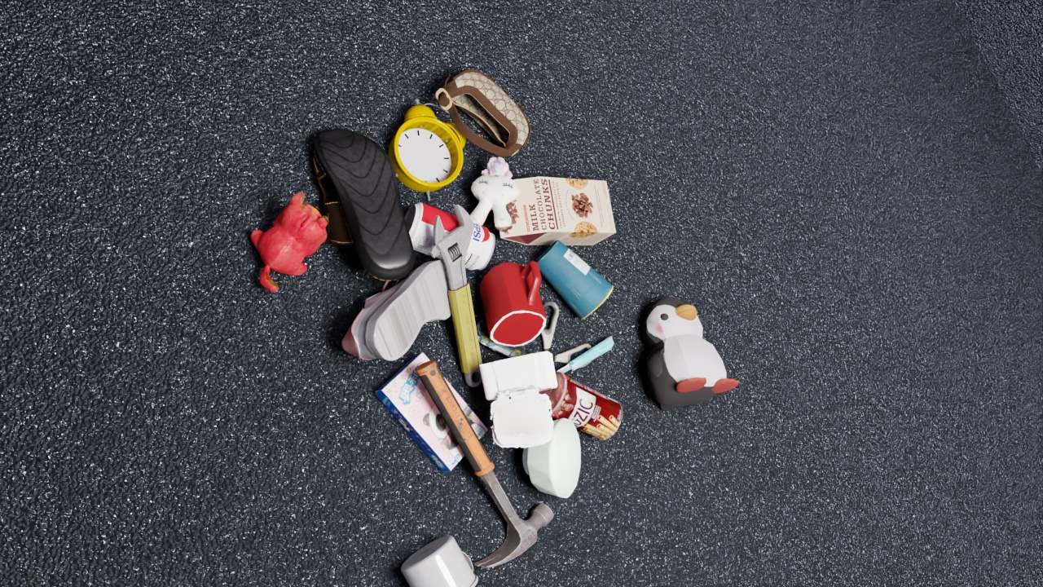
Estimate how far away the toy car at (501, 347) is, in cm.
115.9
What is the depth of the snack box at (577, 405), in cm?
117.6
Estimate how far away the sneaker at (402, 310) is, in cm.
106.7
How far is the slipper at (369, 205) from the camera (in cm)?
107.9
